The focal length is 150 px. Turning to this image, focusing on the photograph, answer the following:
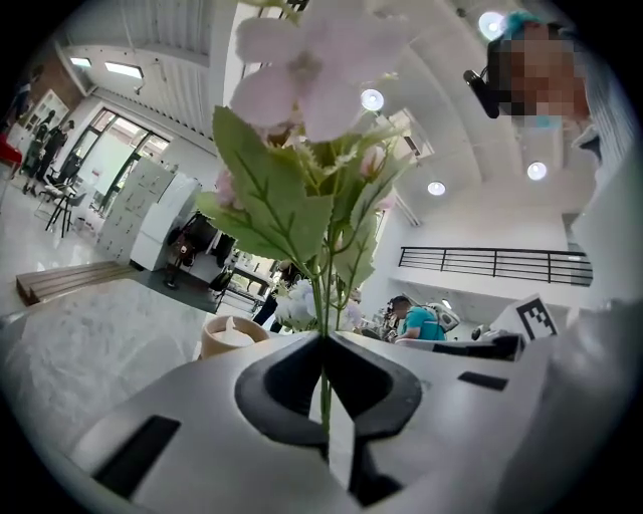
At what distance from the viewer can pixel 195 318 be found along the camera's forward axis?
435 millimetres

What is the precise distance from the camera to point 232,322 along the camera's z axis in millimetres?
361

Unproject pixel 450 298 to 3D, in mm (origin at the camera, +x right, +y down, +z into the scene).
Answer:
(4494, 1500, 4268)

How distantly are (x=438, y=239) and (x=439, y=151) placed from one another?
2902 millimetres

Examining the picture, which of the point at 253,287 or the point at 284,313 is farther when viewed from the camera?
the point at 253,287

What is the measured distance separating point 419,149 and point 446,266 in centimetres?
353.5

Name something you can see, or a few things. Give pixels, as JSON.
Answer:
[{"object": "green stems", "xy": [325, 313]}]

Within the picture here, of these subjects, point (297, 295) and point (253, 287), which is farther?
point (253, 287)

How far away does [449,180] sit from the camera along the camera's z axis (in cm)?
401.3

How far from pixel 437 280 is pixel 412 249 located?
1532 millimetres

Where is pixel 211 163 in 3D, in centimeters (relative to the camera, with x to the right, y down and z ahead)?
(-226.6, -191.3, 243.5)

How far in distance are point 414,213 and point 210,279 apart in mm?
6859

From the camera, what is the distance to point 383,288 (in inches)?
202.65

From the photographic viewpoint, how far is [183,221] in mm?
2090

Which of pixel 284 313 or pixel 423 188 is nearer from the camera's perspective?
pixel 284 313

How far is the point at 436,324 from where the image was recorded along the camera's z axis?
4.090 feet

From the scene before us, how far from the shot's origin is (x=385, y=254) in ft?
16.87

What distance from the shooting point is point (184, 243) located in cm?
180.8
